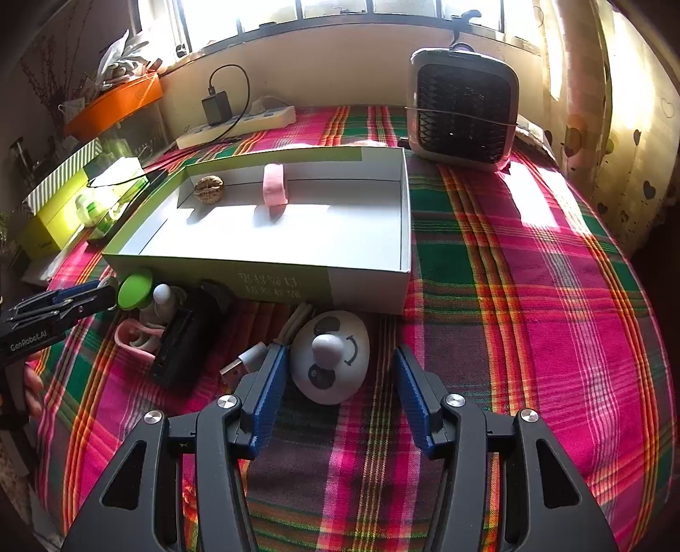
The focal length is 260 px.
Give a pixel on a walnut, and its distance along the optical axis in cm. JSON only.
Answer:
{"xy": [208, 189], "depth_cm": 22.4}

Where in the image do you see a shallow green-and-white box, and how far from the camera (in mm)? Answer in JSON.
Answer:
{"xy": [255, 263], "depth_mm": 127}

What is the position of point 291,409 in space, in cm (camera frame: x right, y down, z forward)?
(-2.2, 6.0, 11.4)

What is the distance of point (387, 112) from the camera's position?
1.343 feet

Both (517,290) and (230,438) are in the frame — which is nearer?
(230,438)

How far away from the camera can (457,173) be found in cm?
23.6

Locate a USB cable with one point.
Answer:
(247, 361)

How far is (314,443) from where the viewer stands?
0.337ft

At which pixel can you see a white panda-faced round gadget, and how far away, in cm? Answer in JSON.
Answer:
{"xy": [330, 357], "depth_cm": 10.7}

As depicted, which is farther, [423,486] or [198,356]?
[198,356]

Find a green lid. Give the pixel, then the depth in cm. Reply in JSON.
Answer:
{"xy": [135, 290], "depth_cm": 13.4}

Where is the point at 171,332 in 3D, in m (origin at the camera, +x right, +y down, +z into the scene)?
(-0.093, 0.026, 0.123)

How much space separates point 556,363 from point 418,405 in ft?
0.345

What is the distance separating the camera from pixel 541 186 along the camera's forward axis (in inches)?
8.87

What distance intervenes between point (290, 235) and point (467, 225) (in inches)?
5.39

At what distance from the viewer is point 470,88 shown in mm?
169

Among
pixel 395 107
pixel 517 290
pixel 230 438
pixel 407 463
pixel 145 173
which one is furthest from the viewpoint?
pixel 395 107

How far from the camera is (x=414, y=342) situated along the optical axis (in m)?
0.130

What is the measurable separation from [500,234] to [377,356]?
141 millimetres

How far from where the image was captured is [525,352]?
11.6 centimetres

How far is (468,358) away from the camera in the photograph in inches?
4.75

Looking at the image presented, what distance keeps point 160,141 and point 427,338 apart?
71.9 centimetres
